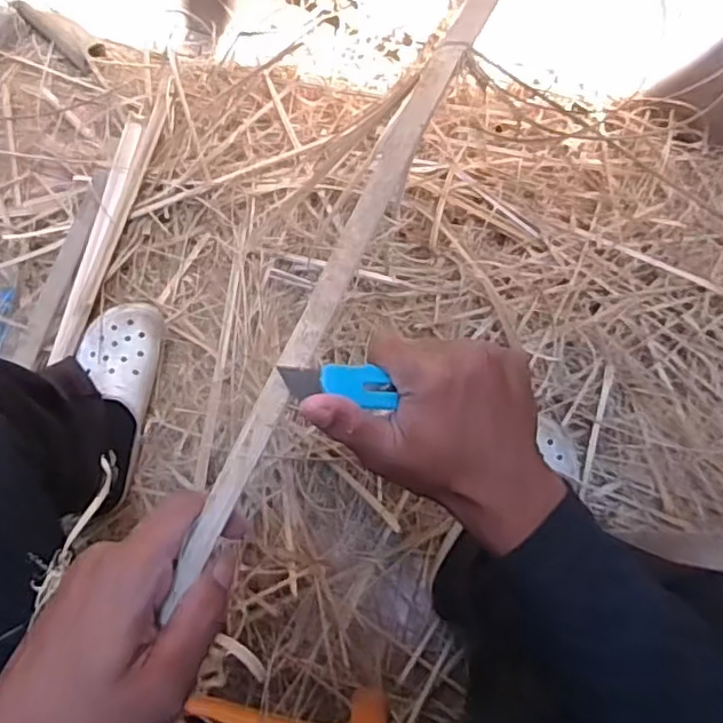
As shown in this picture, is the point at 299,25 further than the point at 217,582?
Yes

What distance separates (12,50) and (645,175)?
0.996m

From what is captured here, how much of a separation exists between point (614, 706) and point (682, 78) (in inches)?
30.47

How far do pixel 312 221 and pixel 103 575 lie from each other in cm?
67.2

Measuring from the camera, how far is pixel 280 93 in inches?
34.69

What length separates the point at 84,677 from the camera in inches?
10.19

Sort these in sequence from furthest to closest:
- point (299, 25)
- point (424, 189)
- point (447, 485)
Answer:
point (299, 25), point (424, 189), point (447, 485)

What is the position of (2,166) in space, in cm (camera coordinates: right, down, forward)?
(-55.1, -29.8, 90.7)

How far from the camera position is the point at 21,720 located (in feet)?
0.845

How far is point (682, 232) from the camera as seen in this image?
35.89 inches

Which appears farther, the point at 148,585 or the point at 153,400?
the point at 153,400

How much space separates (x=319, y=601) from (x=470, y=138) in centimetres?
61.8

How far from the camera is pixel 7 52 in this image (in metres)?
0.959

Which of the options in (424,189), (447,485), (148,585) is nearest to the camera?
(148,585)

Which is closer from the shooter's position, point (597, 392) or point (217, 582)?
point (217, 582)

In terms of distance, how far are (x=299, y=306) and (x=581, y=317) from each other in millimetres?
369

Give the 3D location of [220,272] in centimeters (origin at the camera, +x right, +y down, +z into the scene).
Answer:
(-19.9, -12.6, 88.1)

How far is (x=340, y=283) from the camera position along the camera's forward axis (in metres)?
0.337

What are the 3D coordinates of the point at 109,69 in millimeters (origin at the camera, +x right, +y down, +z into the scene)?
(-411, -476, 963)

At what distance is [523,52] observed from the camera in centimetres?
90.0

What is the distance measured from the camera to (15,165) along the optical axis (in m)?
0.909

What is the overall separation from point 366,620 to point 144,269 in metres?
0.525

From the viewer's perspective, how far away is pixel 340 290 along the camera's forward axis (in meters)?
0.336
